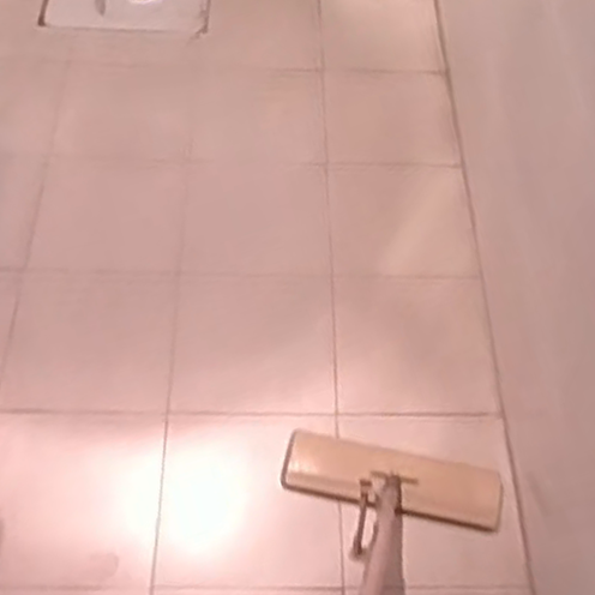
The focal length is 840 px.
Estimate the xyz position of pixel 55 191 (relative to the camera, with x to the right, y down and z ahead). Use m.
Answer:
(-0.540, -0.238, 1.888)

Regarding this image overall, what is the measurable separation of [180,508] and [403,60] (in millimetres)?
1289

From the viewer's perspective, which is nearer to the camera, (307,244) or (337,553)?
(337,553)

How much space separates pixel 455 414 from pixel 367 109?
2.830 feet

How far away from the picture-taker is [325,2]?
233.7 cm

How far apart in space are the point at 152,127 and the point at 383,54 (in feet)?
2.08

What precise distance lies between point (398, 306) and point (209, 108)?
720 mm

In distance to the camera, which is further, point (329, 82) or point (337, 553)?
point (329, 82)

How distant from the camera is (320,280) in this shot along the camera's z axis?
1.77 meters

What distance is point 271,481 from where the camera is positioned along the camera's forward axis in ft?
4.96

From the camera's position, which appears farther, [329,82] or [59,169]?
[329,82]

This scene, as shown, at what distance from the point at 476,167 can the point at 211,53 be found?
768 millimetres

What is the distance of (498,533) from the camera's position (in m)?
1.48

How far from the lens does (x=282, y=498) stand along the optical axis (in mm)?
1494

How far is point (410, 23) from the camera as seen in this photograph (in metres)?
2.21

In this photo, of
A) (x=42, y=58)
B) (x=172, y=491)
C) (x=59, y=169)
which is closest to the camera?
(x=172, y=491)

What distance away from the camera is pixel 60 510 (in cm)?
147.4

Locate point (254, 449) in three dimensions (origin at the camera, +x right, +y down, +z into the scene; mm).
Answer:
(-77, 276, 1545)

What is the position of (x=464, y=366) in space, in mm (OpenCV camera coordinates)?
(328, 135, 1656)

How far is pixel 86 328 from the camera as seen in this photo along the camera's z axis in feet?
5.53

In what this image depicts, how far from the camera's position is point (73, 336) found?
1.67 meters

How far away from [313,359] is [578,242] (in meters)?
0.60

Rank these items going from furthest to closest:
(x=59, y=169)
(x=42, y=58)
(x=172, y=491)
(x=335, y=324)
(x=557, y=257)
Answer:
(x=42, y=58), (x=59, y=169), (x=335, y=324), (x=172, y=491), (x=557, y=257)
